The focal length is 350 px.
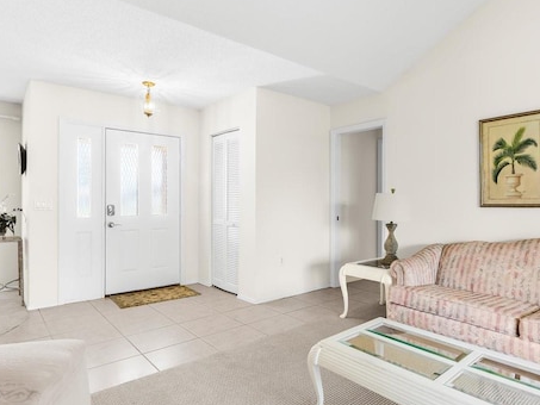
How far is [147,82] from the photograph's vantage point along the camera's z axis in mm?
4061

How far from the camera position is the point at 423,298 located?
8.84 feet

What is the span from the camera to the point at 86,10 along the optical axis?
2681 mm

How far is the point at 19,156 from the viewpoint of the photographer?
4754 millimetres

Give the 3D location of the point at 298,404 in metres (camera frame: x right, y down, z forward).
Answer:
(0.18, 1.20, 2.03)

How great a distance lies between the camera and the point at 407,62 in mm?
3648

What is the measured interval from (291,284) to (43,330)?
8.31ft

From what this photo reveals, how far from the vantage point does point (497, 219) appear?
118 inches

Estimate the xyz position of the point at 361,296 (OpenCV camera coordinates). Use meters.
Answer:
(1.18, 1.20, 4.30)

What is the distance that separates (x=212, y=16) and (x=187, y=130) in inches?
100

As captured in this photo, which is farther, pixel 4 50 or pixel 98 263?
pixel 98 263

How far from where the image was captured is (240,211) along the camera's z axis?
437 cm

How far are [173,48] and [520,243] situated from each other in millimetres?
3437

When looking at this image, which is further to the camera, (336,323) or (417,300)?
(336,323)

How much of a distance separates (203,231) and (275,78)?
2.44 m

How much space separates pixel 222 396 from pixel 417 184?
110 inches

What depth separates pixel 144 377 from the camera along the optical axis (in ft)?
8.14

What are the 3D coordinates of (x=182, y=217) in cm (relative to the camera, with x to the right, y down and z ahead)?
(-121, 22, 512)

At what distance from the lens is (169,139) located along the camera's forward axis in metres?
5.06

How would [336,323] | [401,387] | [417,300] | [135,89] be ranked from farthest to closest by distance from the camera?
[135,89]
[336,323]
[417,300]
[401,387]

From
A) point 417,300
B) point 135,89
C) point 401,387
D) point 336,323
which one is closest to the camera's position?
point 401,387

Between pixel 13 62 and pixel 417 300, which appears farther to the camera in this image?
pixel 13 62

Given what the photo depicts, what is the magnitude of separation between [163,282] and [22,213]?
2.05 meters
